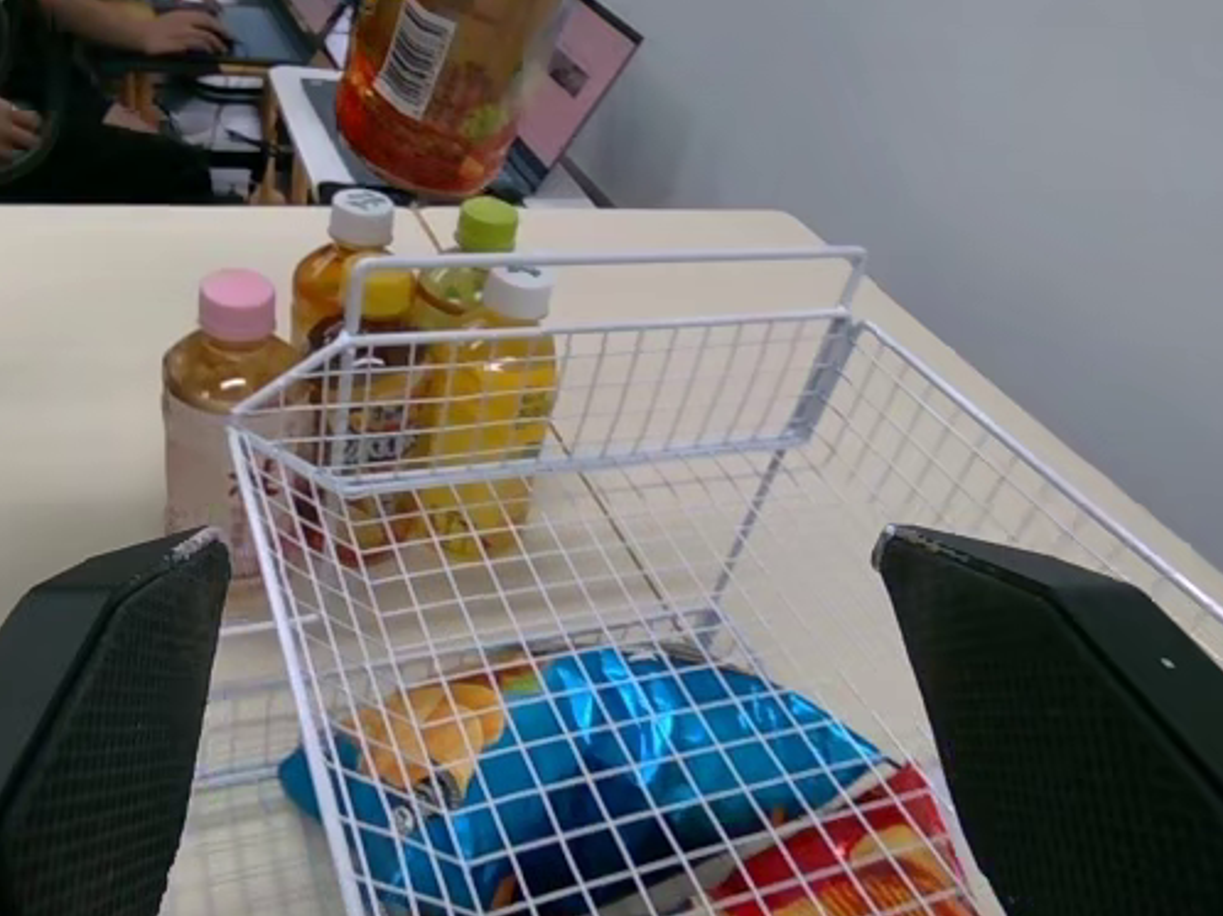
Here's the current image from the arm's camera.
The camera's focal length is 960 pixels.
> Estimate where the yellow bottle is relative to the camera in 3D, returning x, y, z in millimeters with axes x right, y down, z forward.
4, -40, 427
